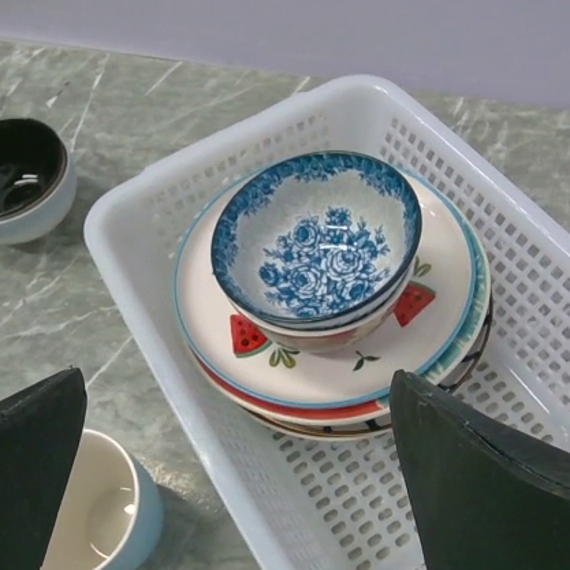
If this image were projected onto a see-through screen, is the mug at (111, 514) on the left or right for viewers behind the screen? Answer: right
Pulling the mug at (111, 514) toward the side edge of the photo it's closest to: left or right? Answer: left
